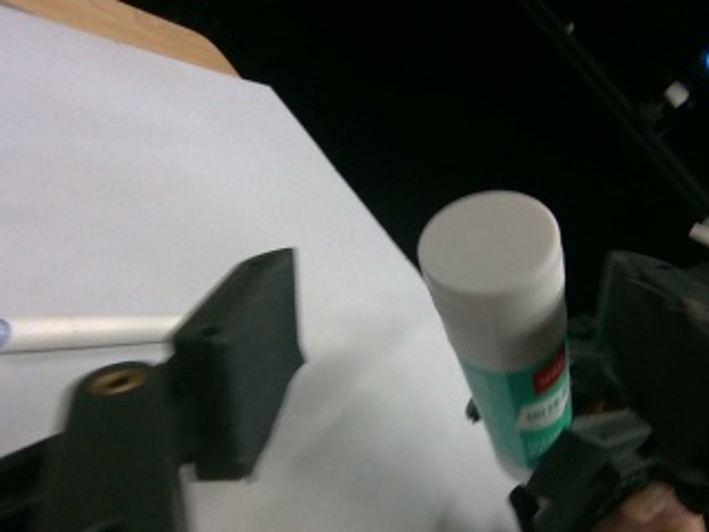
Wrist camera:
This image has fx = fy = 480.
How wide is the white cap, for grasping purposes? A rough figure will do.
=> 24 millimetres
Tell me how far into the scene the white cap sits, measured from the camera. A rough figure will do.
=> 87 millimetres
